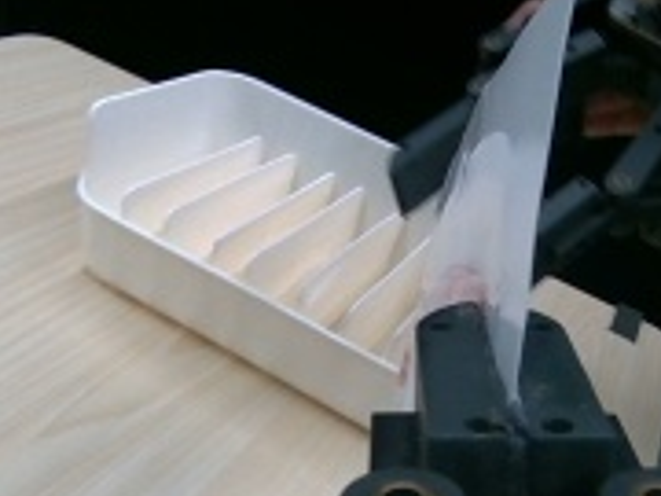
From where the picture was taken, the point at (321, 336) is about 38 cm away.
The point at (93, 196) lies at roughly 44 cm from the camera.
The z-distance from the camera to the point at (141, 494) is 34 cm.
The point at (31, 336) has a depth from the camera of 41 cm.
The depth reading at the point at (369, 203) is 49 cm.
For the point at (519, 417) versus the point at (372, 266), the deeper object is the point at (372, 266).
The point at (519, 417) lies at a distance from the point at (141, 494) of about 29 cm.
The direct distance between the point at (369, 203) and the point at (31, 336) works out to 20 cm.
